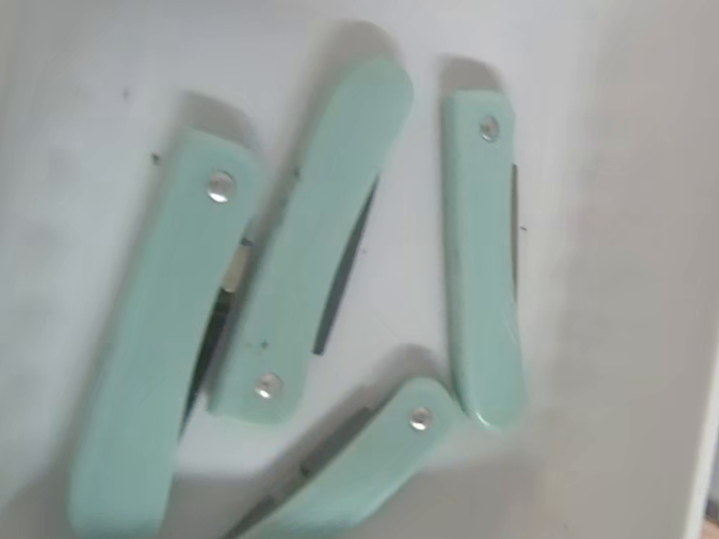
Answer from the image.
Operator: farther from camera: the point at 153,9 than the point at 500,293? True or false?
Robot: false
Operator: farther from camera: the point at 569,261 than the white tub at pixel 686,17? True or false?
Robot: true
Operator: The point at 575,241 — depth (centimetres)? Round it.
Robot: 20
